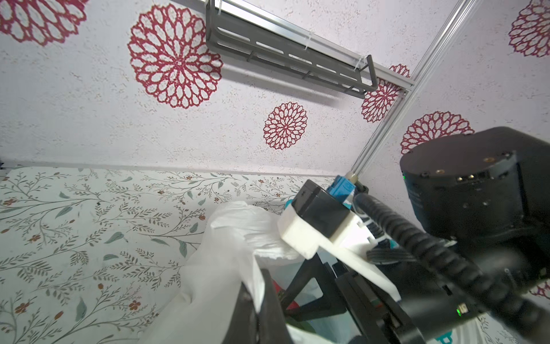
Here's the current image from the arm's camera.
In terms of distance to the camera, between the spot at (208, 147) and the spot at (344, 220) the larger belongs to the spot at (208, 147).
The camera is separated from the spot at (33, 252) by 317 millimeters.
The range from the camera to the spot at (267, 11) is 440 millimeters.
